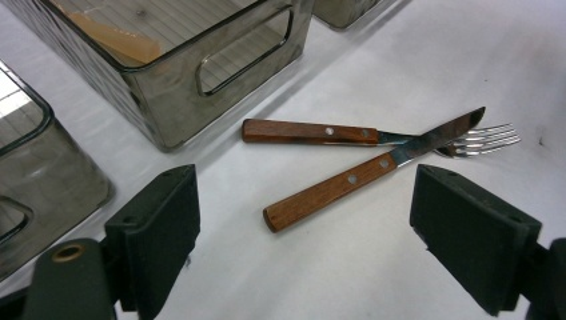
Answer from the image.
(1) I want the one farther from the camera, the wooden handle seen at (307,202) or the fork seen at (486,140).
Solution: The fork.
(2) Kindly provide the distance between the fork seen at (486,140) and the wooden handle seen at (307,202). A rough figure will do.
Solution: 0.16 meters.
